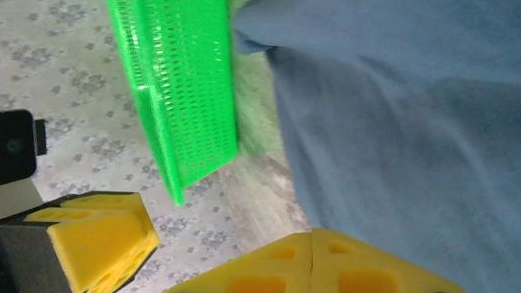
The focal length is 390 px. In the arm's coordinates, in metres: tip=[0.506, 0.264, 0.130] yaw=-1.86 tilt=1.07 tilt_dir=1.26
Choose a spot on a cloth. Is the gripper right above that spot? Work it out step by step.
Cloth: at (456, 116)
Spot straight below the gripper: (498, 168)
Gap right in the image ≈ -0.020 m
Gap up in the image ≈ 0.010 m
Image right, in the arm's axes = (cos(yaw), sin(yaw)) = (cos(-1.86), sin(-1.86)) = (-0.285, -0.958)
Image up, in the arm's axes = (-sin(yaw), cos(yaw)) = (0.958, -0.285)
Move = gap right × image right + gap up × image up = -0.020 × (-0.285, -0.958) + 0.010 × (0.958, -0.285) = (0.015, 0.016) m
Target = tip + move = (0.506, 0.264) + (0.015, 0.016) = (0.521, 0.280) m
Distance to move = √(0.015² + 0.016²) = 0.022 m
Lined up (within 0.02 m)? 0.022 ≥ 0.02, so no
